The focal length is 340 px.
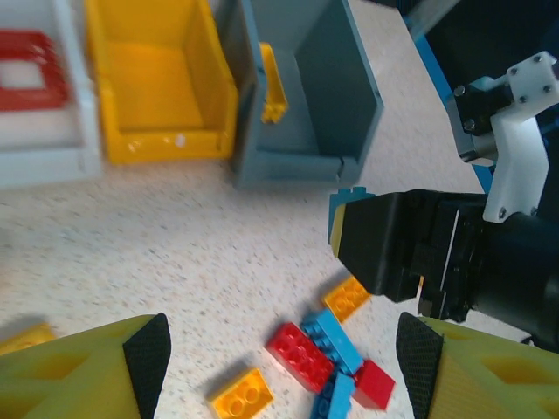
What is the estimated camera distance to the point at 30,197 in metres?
0.288

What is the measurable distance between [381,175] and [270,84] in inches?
8.18

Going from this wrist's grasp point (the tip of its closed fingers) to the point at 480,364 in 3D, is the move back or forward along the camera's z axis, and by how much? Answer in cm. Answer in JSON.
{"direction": "back", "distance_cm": 2.9}

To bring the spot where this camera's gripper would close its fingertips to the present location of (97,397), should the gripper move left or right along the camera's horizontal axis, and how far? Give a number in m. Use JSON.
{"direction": "left", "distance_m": 0.034}

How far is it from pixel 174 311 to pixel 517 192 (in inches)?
10.79

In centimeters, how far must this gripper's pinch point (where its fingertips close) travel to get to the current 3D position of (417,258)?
10.2

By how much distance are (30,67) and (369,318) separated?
0.441m

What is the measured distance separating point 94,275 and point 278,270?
0.176 m

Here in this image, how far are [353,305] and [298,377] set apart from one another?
3.76 inches

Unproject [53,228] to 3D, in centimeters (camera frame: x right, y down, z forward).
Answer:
(-19.3, 1.6, 28.8)

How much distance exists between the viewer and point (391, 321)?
410mm

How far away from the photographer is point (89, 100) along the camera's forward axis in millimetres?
262

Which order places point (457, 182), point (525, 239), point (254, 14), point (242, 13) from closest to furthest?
point (525, 239) → point (242, 13) → point (254, 14) → point (457, 182)

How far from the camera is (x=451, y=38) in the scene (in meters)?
0.711

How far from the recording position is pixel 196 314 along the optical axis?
0.314 m

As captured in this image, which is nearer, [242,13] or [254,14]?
[242,13]

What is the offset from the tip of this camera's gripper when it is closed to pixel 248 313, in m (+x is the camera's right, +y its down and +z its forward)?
(-0.032, 0.069, 0.243)

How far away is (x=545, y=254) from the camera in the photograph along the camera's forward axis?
146 millimetres

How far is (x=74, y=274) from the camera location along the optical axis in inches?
11.12

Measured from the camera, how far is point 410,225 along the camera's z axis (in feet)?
0.601

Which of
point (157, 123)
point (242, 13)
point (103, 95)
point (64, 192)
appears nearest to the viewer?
point (103, 95)

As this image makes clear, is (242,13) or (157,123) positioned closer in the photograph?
(242,13)

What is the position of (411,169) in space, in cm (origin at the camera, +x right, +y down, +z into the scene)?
(21.1, -6.3, 54.0)

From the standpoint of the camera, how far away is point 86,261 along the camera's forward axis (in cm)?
29.0

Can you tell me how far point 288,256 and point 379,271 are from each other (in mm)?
201

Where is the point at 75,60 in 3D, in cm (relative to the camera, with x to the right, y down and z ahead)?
(-16.3, -11.8, 26.8)
